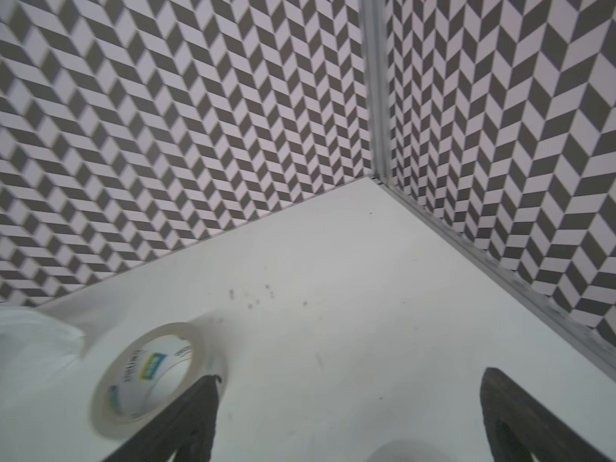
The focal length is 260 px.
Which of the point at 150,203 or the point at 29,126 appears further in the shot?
the point at 150,203

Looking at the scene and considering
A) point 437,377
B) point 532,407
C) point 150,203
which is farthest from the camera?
point 150,203

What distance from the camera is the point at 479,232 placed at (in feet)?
1.207

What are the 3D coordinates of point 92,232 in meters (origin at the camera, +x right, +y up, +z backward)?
(-0.359, -0.003, -0.455)

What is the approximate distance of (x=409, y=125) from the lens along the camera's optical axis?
43.6 cm

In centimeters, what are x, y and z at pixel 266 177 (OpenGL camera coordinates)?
(-7.8, 9.8, -51.5)

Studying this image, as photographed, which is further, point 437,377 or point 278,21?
point 278,21

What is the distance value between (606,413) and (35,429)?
1.776 feet

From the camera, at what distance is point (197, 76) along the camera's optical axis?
15.79 inches

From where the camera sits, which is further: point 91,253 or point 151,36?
point 91,253

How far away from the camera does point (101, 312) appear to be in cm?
40.4

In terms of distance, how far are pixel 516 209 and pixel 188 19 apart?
1.602 feet

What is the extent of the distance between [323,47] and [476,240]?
38.4cm

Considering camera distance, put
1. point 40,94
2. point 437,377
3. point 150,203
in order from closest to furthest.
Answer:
1. point 437,377
2. point 40,94
3. point 150,203

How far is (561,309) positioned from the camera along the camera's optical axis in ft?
0.933

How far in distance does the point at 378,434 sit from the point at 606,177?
0.285 m

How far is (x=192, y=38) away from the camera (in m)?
0.376

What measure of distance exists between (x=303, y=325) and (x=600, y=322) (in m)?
0.320

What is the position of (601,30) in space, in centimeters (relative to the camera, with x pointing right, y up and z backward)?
(22.0, 14.2, -18.1)

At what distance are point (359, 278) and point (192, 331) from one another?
0.679 ft

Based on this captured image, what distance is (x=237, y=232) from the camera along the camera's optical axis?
19.11 inches

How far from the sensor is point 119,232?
1.537ft

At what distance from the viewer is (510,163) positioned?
0.288 meters
